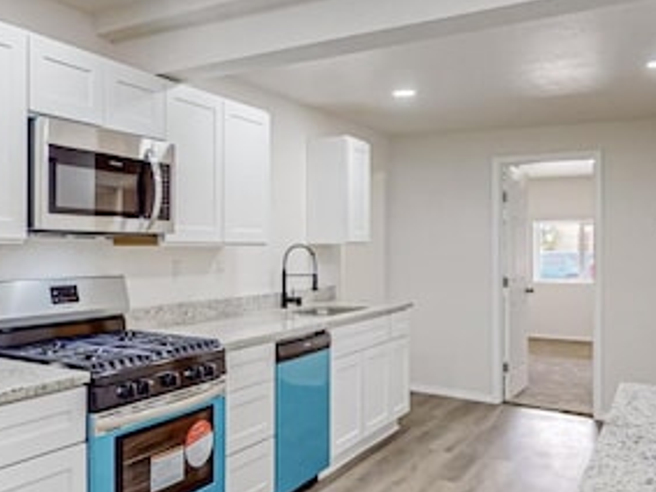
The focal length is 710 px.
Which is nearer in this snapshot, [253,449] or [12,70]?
[12,70]

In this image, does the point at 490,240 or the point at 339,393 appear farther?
the point at 490,240

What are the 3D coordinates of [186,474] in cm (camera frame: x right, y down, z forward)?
(-57, 90, 287)

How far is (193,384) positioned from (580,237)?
891 cm

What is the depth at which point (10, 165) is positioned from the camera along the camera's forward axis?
2459 millimetres

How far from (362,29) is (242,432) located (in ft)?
6.30

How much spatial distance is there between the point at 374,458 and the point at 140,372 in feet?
8.40

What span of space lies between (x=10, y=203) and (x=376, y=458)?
123 inches

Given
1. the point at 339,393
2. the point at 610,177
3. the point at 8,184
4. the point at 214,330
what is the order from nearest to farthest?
1. the point at 8,184
2. the point at 214,330
3. the point at 339,393
4. the point at 610,177

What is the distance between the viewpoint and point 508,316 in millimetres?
6654

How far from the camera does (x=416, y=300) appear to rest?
6837mm

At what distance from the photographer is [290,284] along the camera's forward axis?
16.9 ft

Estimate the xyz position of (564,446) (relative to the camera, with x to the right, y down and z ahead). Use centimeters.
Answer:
(155, 133, 528)

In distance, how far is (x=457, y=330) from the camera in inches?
262

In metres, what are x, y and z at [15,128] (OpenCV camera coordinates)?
(-1.16, -0.43, 2.47)

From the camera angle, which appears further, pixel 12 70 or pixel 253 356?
pixel 253 356

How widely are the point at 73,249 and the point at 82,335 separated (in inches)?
15.2

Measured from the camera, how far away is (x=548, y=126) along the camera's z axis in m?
6.32

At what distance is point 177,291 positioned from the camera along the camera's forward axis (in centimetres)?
393

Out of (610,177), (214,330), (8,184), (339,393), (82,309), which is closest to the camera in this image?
(8,184)

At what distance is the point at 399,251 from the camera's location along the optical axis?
6.89 meters

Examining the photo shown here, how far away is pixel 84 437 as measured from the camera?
7.90ft

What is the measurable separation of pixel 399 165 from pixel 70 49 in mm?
4490
